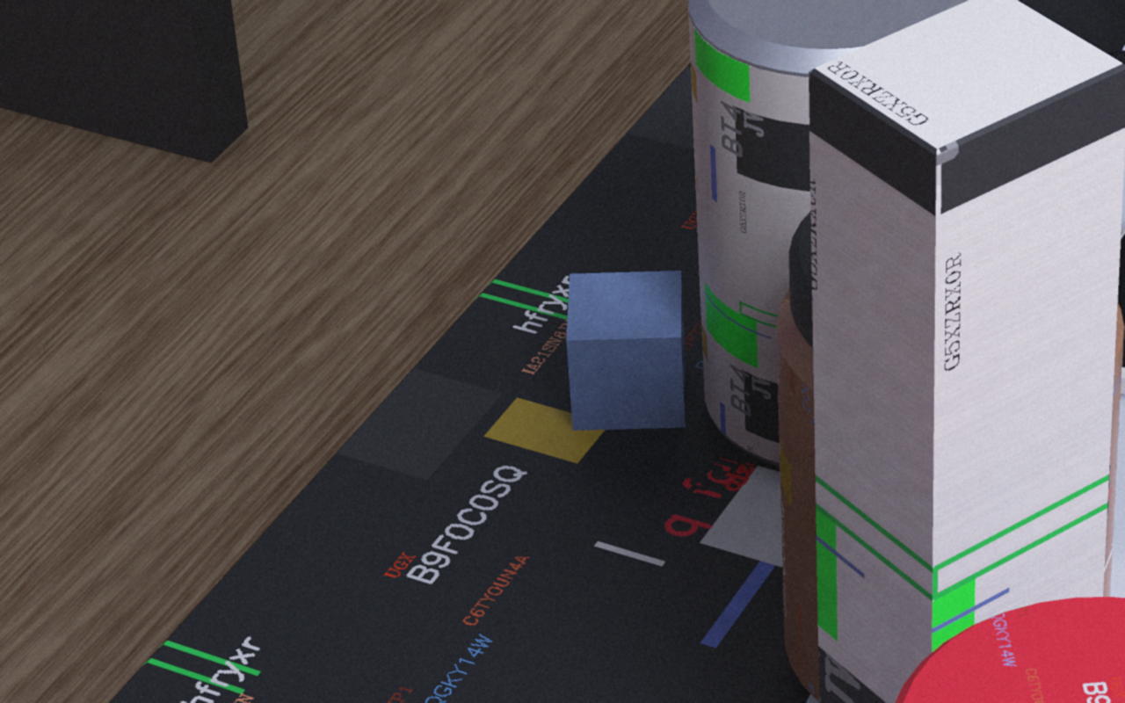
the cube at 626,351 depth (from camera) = 0.836 m
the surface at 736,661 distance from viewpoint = 0.779 m
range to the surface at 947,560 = 0.636 m
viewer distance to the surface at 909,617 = 0.649 m
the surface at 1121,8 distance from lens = 0.997 m
